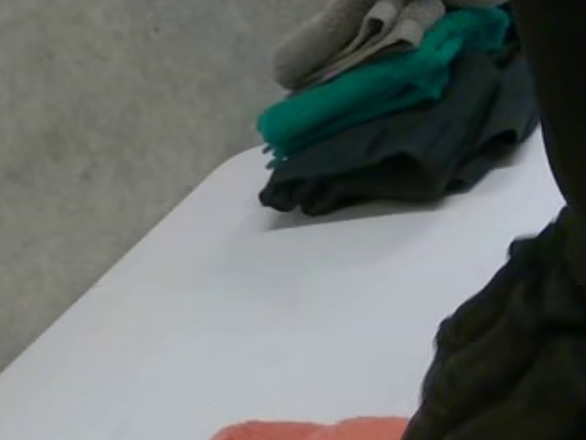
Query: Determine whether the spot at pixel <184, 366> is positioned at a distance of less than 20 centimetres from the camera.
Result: No.
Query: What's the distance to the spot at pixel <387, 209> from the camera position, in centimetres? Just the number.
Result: 59.9
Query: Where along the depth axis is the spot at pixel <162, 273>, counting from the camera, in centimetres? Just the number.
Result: 71.8
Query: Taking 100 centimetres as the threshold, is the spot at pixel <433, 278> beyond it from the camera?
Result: No.
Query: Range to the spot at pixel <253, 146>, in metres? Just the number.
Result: 1.066
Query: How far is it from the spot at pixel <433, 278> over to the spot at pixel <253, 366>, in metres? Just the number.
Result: 0.132
